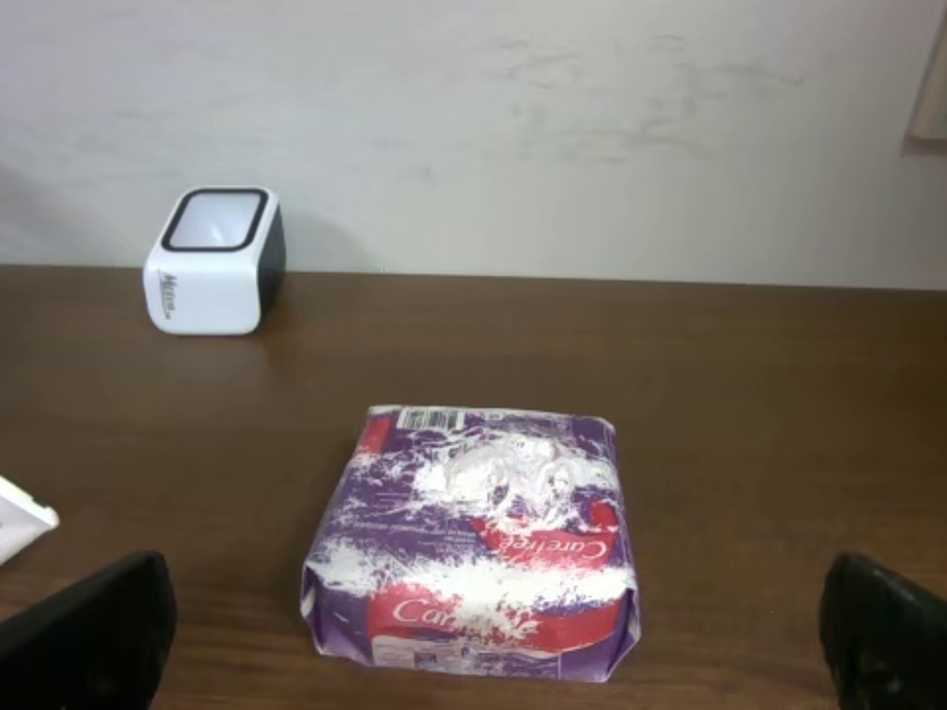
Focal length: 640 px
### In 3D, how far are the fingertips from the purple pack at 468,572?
The purple pack at 468,572 is 154 millimetres away.

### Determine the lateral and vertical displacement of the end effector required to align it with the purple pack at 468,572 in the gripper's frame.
It's 8 millimetres left and 105 millimetres down.

